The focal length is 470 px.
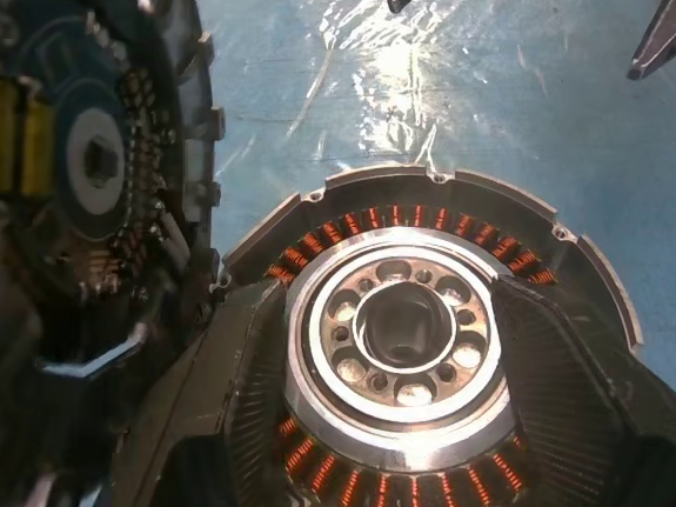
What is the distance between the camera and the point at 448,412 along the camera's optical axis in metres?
0.088

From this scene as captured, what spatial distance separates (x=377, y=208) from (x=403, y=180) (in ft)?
0.033

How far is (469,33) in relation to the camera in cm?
23.6

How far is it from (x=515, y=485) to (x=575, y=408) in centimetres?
2.0

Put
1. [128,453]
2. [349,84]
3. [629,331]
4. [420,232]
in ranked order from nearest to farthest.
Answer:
1. [128,453]
2. [629,331]
3. [420,232]
4. [349,84]

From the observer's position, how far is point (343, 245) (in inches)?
4.56

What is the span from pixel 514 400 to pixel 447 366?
14mm

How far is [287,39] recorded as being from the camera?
9.96 inches

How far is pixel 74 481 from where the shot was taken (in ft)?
0.201

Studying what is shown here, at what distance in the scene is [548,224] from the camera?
0.355 ft

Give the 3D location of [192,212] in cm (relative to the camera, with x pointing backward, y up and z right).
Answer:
(-9.0, 0.8, -2.8)

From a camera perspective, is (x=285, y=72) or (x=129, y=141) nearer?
(x=129, y=141)

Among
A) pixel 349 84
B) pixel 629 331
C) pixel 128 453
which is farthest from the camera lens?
pixel 349 84

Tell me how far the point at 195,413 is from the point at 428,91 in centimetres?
18.3

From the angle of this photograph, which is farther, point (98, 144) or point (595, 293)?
point (595, 293)

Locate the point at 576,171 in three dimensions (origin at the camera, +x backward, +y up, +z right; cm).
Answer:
(-16.6, 3.0, 8.7)

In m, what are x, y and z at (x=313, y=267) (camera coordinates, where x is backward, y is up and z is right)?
(-0.112, -0.004, -0.006)

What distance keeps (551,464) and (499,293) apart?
0.034 m

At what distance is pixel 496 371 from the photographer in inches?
3.56

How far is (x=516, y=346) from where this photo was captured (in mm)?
94

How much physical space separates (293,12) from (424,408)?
0.257 m

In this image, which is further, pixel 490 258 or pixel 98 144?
pixel 490 258

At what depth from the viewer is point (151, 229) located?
0.077 m
